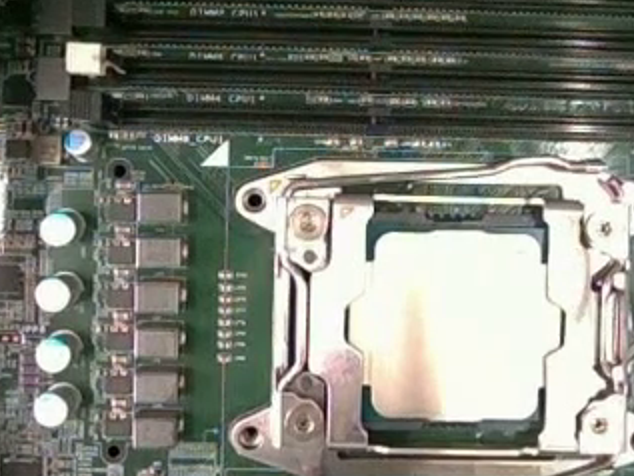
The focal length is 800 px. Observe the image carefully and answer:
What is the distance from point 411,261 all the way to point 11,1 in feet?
0.37

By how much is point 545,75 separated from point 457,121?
0.078 ft

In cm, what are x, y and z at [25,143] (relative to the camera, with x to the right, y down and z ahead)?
(-6.9, -2.2, 18.6)

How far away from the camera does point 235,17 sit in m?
0.18

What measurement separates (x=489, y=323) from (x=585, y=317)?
2.3 cm

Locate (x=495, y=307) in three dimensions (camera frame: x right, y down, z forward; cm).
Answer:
(4.1, 1.6, 18.3)

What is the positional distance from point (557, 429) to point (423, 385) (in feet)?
0.11

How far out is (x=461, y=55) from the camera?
0.19m

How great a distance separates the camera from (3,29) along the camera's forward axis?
7.29 inches

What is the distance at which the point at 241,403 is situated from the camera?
19.0 cm

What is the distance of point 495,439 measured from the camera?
19.0cm

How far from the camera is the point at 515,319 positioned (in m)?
0.18

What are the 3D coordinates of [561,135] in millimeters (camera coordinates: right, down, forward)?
(58, -25, 189)

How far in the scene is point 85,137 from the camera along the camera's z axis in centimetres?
17.9

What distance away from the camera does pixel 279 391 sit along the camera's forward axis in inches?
7.31

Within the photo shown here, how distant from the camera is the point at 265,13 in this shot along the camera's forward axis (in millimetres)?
186

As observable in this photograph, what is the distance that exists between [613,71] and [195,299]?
113mm

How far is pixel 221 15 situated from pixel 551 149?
0.09m
